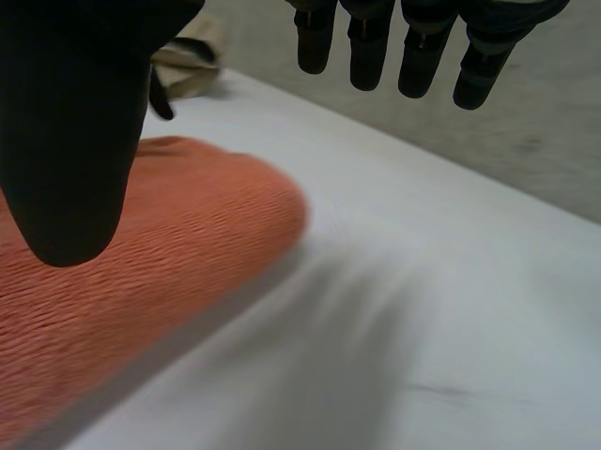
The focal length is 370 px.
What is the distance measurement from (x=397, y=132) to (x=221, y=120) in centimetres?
34.2

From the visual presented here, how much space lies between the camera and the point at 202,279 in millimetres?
185

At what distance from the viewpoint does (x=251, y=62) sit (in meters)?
0.823

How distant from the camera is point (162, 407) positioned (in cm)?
15.7

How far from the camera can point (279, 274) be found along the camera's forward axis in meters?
0.252

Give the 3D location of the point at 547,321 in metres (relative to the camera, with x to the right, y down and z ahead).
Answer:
(0.193, 0.076, 0.282)

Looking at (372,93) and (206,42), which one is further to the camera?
(372,93)

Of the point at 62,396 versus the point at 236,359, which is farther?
the point at 236,359

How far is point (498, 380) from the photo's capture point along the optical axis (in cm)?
21.6

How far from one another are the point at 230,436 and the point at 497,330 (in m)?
0.196

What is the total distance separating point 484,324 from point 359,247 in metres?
0.107

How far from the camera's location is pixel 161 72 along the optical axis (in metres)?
0.497

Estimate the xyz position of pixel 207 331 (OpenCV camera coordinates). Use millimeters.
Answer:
(-48, 58, 197)

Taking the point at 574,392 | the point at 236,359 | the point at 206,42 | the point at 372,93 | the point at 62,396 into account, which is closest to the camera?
the point at 62,396

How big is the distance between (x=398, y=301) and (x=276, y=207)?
0.359 feet

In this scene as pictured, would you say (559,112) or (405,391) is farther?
(559,112)

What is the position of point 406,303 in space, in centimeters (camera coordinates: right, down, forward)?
(7.6, 5.7, 25.7)

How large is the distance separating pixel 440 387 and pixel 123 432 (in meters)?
0.158

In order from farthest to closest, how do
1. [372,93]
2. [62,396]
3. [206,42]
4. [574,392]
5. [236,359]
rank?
[372,93], [206,42], [574,392], [236,359], [62,396]

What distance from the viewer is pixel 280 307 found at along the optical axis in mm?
225

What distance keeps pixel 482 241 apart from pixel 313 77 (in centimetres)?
51.0

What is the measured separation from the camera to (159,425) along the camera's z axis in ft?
0.493

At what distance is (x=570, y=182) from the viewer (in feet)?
1.819
